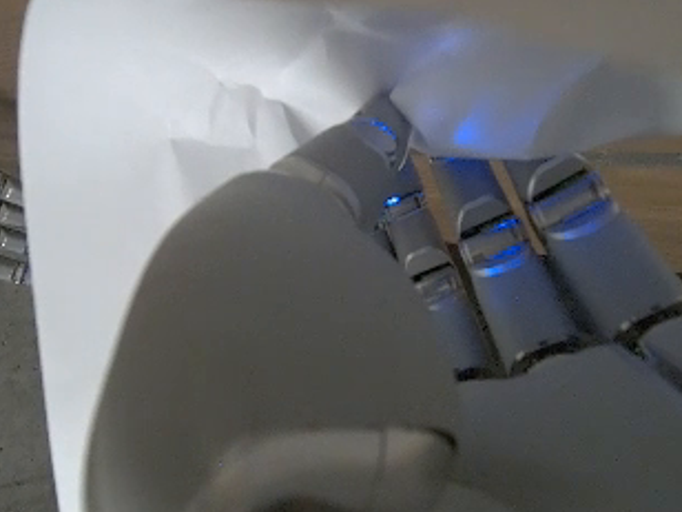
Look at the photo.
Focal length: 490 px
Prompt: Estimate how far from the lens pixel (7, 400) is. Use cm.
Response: Estimated at 87.3 cm.

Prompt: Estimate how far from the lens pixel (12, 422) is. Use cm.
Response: Estimated at 88.4 cm.

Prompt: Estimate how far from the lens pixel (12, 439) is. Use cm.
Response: Estimated at 88.8 cm.

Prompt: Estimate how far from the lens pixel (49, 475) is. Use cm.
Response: Estimated at 95.9 cm.

